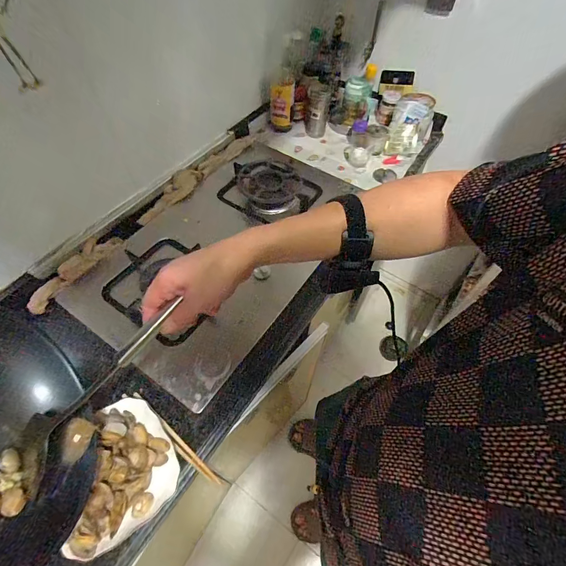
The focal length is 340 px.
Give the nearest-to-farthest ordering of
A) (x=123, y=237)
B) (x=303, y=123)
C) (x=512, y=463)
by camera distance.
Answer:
(x=512, y=463) < (x=123, y=237) < (x=303, y=123)

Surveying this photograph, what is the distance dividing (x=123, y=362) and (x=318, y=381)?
116.5 cm

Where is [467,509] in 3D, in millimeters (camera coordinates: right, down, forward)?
(128, 157, 233)

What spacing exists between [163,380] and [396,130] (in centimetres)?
94.2

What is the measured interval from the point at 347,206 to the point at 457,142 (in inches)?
38.03

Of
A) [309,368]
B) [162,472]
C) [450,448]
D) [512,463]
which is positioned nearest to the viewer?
[512,463]

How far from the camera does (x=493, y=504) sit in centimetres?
22.1

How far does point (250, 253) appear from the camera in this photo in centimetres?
35.4

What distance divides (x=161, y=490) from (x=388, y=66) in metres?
1.25

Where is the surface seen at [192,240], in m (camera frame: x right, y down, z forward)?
(-0.236, -0.112, 0.878)

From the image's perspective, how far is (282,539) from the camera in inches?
44.29

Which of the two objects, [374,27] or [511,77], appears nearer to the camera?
[374,27]

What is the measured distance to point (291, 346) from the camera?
721 mm

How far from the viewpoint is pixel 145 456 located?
0.55 meters

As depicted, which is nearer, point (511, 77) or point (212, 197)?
point (212, 197)

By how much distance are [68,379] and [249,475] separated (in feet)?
3.07

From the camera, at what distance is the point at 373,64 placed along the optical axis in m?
1.05

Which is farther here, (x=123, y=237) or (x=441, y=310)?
(x=441, y=310)

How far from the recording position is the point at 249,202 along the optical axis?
91.3cm

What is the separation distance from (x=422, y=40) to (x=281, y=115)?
448mm

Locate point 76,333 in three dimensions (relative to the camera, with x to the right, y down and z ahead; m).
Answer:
(-0.420, 0.103, 0.682)

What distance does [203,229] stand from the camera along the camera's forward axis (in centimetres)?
91.0

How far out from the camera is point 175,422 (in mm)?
620
